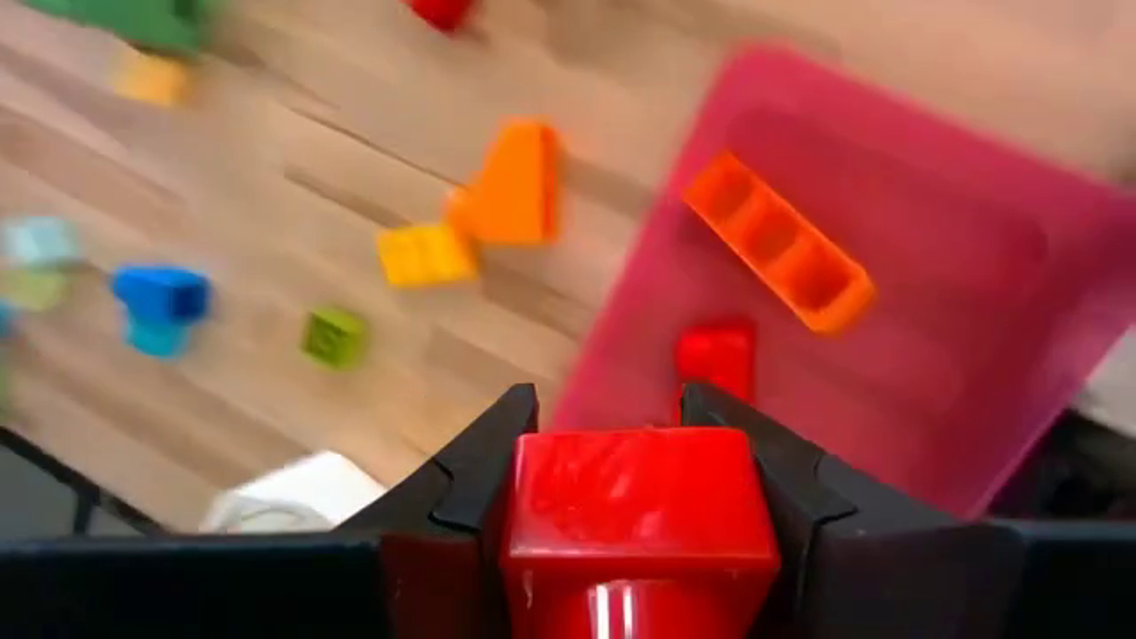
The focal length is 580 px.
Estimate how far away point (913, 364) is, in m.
0.300
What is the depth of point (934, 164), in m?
0.279
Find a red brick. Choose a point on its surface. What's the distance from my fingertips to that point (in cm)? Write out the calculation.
Where the fingertips would meet: at (621, 415), depth ~ 10.9 cm
Red brick: at (639, 517), depth ~ 6.8 cm
Forward = object depth - fingertip depth = 6.8 - 10.9 = -4.1 cm
Right of the fingertips ~ -0.2 cm
Down from the fingertips ~ 0.5 cm
Total distance = sqrt(forward**2 + right**2 + down**2) = sqrt((-4.1)**2 + (-0.2)**2 + 0.5**2) = 4.1 cm
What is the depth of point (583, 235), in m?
0.334
